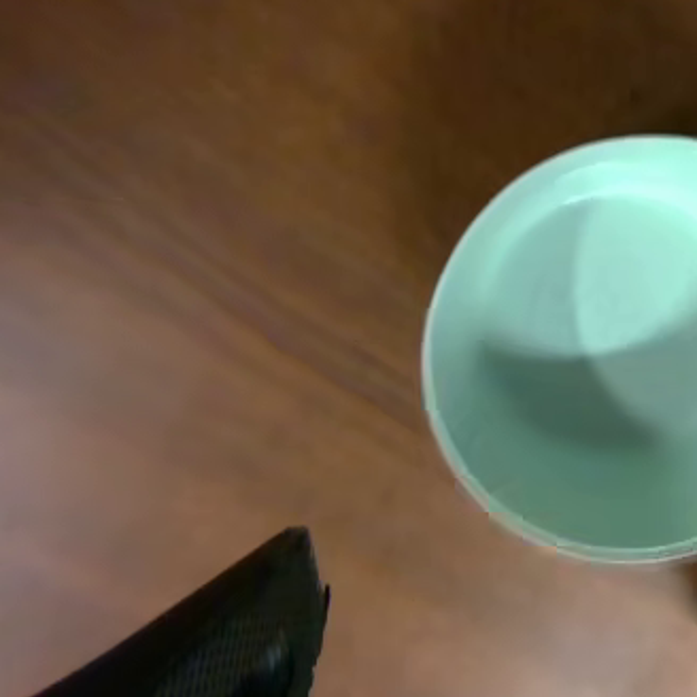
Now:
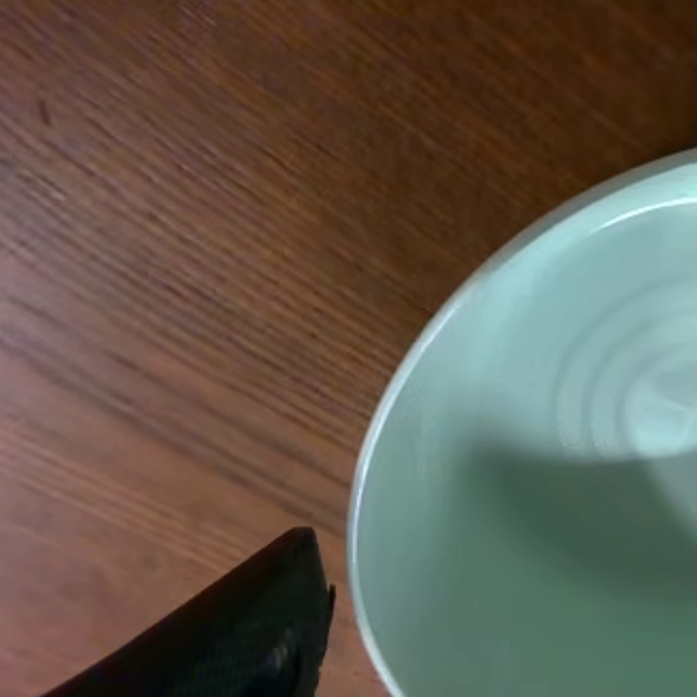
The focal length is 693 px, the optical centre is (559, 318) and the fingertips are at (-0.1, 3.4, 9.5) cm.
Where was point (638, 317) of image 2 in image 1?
[579, 264]
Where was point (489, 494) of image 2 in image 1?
[496, 382]
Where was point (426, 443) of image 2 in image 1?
[456, 347]
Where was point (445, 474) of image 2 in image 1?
[469, 368]
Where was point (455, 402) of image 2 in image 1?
[471, 320]
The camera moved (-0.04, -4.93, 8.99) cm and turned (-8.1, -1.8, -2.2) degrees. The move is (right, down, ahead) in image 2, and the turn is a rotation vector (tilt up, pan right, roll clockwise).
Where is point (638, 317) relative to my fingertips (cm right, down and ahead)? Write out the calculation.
Match in image 1: (579, 264)
Lens distortion: small
With the camera's turn undone = (579, 264) rotated by (8.1, 1.8, 2.2) degrees = (606, 165)
Disparity in y = 165 - 317 = -152 px
Pixels from centre = 165 - 318 = -153 px
Depth = (focal length * move down - pixels from centre * move ahead) / disparity = (693 * (-4.93) - (-153) * 8.99) / (-152) = (-3416.49 - (-1375.47)) / (-152) = -2041.02 / (-152) = 13.4 cm
Right of the camera = (x - centre x) * depth / focal length = (638 - 559) * 13.4 / 693 = 1.5 cm
Down from the camera = (y - centre y) * depth / focal length = (317 - 318) * 13.4 / 693 = 0.0 cm
From the fingertips = (right, down, depth) - fingertips = (1.5, 0.0, 13.4) - (-0.1, 3.4, 9.5) = (1.6, -3.4, 3.9) cm
Between the fingers? no
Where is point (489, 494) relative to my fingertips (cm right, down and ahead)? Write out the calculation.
Match in image 1: (496, 382)
Lens distortion: small
With the camera's turn undone = (496, 382) rotated by (8.1, 1.8, 2.2) degrees = (518, 282)
Disparity in y = 282 - 494 = -212 px
Pixels from centre = 282 - 318 = -36 px
Depth = (focal length * move down - pixels from centre * move ahead) / disparity = (693 * (-4.93) - (-36) * 8.99) / (-212) = (-3416.49 - (-323.64)) / (-212) = -3092.85 / (-212) = 14.6 cm
Right of the camera = (x - centre x) * depth / focal length = (489 - 559) * 14.6 / 693 = -1.5 cm
Down from the camera = (y - centre y) * depth / focal length = (494 - 318) * 14.6 / 693 = 3.7 cm
From the fingertips = (right, down, depth) - fingertips = (-1.5, 3.7, 14.6) - (-0.1, 3.4, 9.5) = (-1.4, 0.3, 5.1) cm
Between the fingers? no
